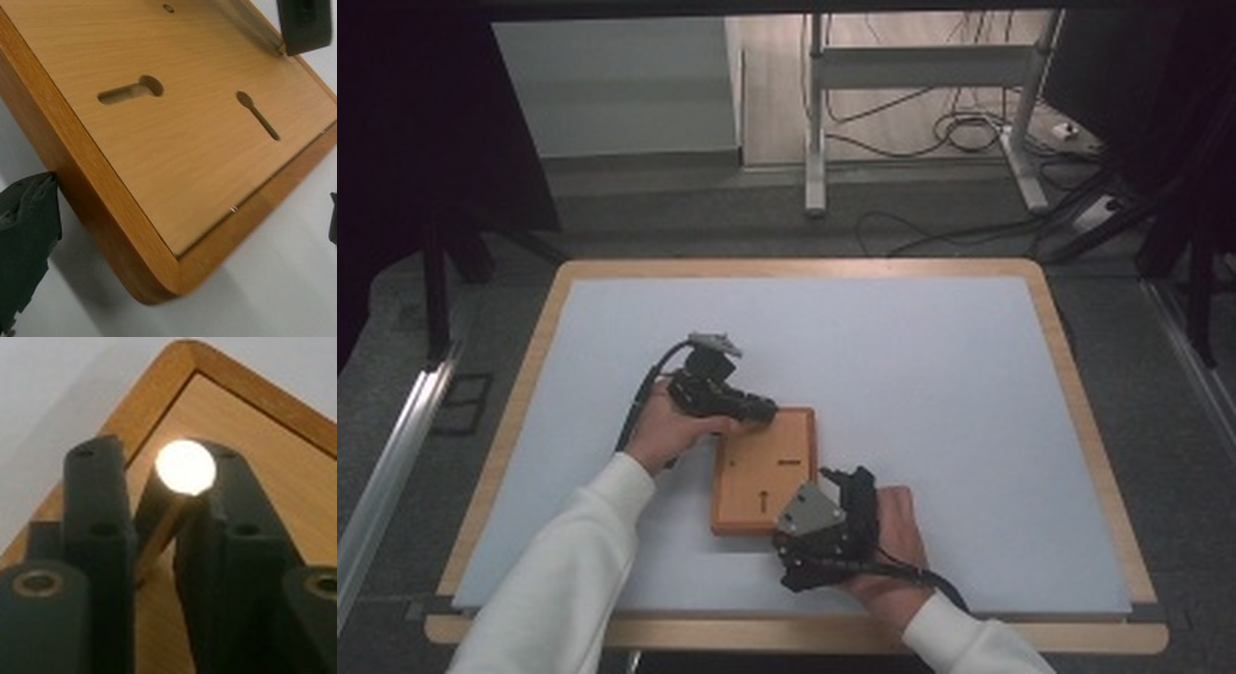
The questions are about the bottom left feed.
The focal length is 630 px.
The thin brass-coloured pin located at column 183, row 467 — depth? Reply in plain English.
The camera is 9.1 centimetres from the thin brass-coloured pin located at column 183, row 467.
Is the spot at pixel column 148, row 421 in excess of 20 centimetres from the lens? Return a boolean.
false
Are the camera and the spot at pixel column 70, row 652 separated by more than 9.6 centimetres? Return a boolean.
false
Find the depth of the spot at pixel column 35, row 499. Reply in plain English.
13.5 centimetres or so.
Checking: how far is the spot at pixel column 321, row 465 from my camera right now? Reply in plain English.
13.1 centimetres.
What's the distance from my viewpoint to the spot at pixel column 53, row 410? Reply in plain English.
Roughly 14.6 centimetres from the viewpoint.
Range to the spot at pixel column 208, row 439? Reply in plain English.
About 12.4 centimetres.
